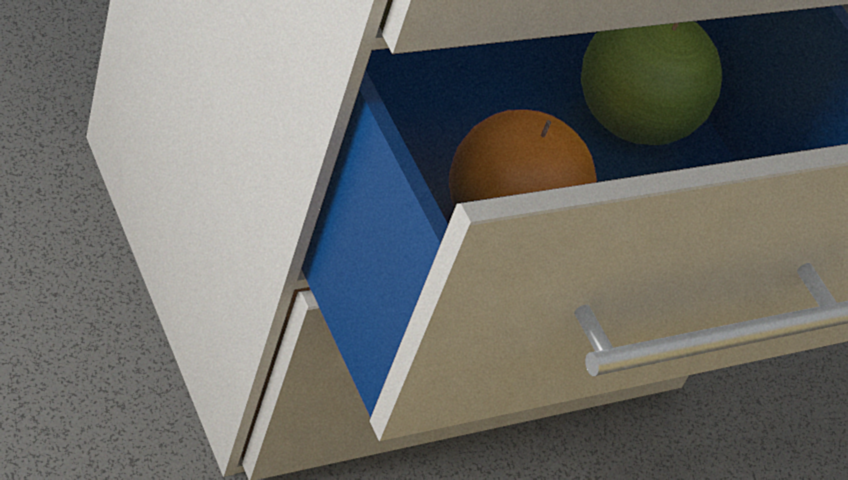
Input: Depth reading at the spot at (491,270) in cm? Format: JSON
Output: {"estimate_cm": 78.6}
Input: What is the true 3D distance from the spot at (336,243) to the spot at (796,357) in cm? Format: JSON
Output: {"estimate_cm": 45.6}
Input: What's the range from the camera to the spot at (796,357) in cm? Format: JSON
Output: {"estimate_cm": 122.2}
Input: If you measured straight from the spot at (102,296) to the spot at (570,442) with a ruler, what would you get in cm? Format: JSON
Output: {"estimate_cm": 30.0}
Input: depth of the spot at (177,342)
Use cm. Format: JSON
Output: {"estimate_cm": 108.1}
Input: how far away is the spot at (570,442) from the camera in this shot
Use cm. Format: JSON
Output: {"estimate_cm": 112.4}
